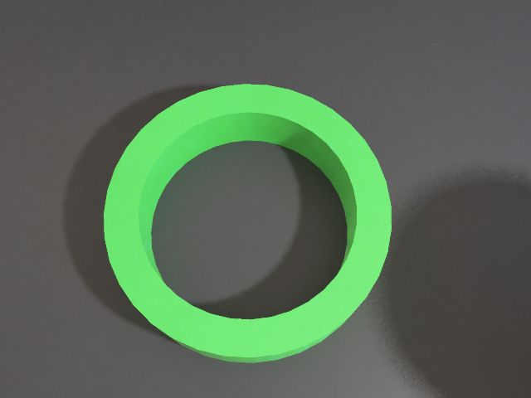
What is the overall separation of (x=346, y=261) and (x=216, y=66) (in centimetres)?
10.6

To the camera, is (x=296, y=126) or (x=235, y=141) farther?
(x=235, y=141)

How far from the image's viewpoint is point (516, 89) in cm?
24.5

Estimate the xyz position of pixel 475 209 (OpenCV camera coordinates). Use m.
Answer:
(0.083, 0.004, 0.227)

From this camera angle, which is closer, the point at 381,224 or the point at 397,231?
the point at 381,224

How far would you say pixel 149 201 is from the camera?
8.50 inches

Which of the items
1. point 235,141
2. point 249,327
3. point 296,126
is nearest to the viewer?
point 249,327

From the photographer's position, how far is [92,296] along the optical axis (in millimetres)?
214

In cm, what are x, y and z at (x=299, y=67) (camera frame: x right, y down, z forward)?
(1.5, -5.7, 24.8)

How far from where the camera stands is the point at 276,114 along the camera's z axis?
0.701ft

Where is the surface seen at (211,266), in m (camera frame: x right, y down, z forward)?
(-0.020, 0.026, 0.218)

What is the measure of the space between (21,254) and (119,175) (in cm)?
5.3

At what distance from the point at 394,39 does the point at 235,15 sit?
0.234 ft

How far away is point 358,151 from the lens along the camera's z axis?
0.684ft

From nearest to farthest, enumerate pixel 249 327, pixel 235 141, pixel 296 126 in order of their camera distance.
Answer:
pixel 249 327 → pixel 296 126 → pixel 235 141

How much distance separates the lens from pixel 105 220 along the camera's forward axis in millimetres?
199

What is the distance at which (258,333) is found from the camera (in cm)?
18.6

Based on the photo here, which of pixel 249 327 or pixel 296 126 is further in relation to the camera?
pixel 296 126

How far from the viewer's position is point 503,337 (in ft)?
0.689

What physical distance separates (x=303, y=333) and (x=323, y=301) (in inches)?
0.50

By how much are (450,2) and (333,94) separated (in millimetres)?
72

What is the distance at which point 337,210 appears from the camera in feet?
0.742
